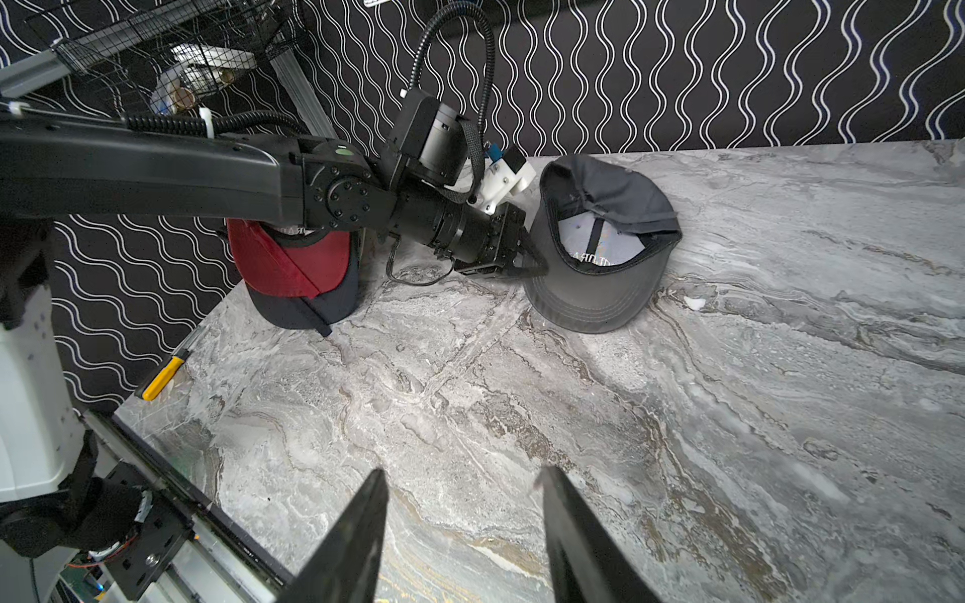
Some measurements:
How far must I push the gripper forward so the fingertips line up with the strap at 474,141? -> Estimated 11 in.
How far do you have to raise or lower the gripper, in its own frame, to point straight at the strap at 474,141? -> You'd move 3 in up.
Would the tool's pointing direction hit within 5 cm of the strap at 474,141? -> nope
